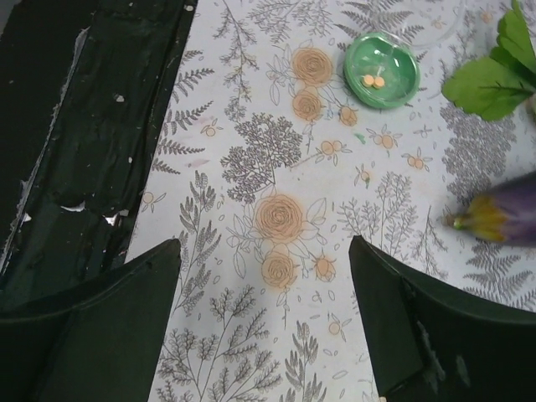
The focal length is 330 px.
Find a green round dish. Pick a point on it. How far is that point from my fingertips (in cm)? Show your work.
Where the fingertips would meet: pixel (265, 247), depth ≈ 14.9 cm
Green round dish: pixel (373, 56), depth ≈ 31.1 cm
Forward = object depth - fingertip depth = 31.1 - 14.9 = 16.2 cm
Right of the fingertips ≈ 10.1 cm
Down from the fingertips ≈ -16.0 cm
Total distance = √(forward² + right² + down²) = √(16.2² + 10.1² + (-16.0)²) = 24.9 cm
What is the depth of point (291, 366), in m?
0.248
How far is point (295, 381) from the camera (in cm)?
24.6
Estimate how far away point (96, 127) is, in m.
0.255
